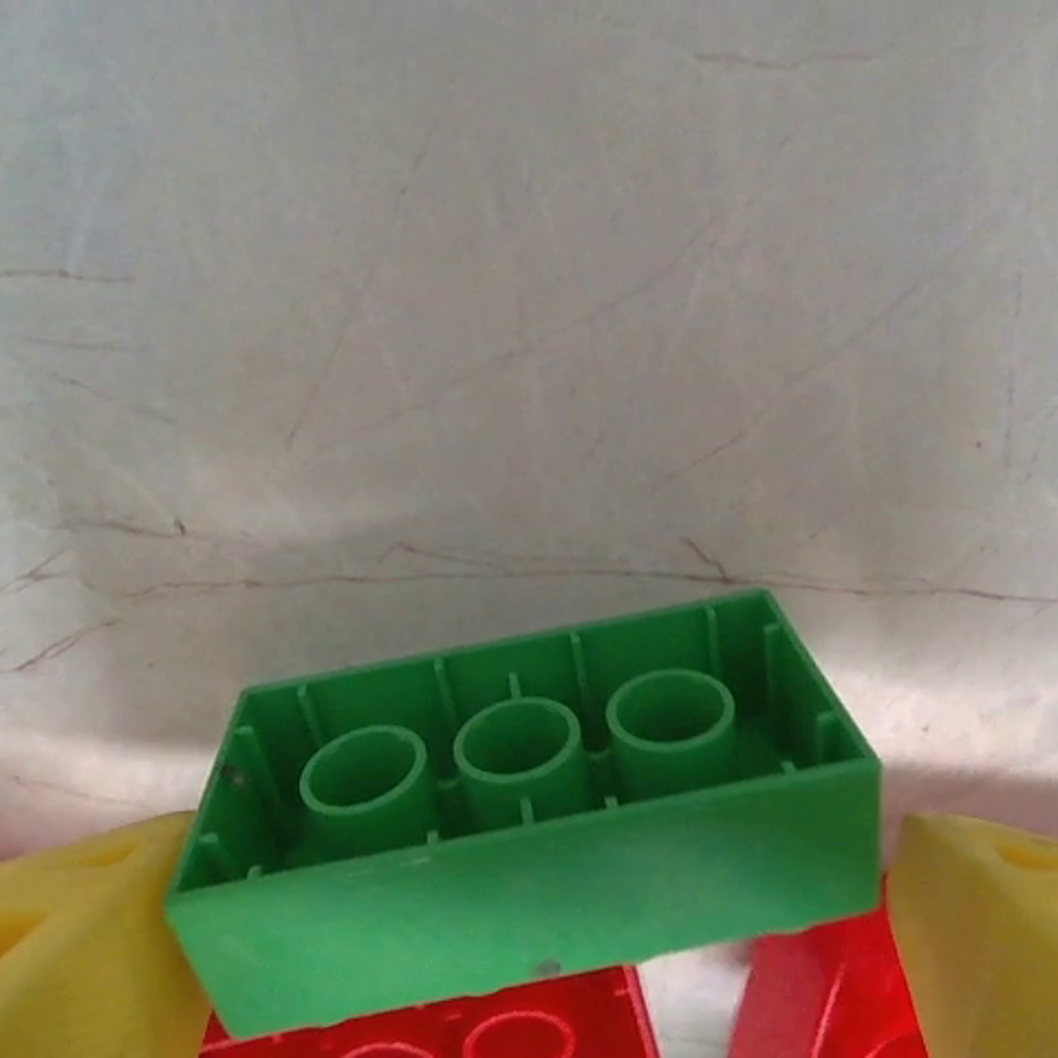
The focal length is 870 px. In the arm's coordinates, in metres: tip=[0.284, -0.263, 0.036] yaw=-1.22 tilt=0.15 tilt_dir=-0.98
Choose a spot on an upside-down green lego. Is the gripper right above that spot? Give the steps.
Upside-down green lego: pixel (525, 807)
Where the gripper would land: (563, 859)
Offset right in the picture ≈ -0.005 m
Offset up in the picture ≈ 0.015 m
Picture right, in the arm's axes = (cos(yaw), sin(yaw)) = (cos(-1.22), sin(-1.22)) = (0.344, -0.939)
Picture up, in the arm's axes = (-sin(yaw), cos(yaw)) = (0.939, 0.344)
Move = offset right × picture right + offset up × picture up = -0.005 × (0.344, -0.939) + 0.015 × (0.939, 0.344) = (0.012, 0.010) m
Goal = tip + move = (0.284, -0.263) + (0.012, 0.010) = (0.296, -0.253) m
Distance to move = √(0.012² + 0.010²) = 0.016 m
Lined up (within 0.02 m)? 0.016 < 0.02, so yes
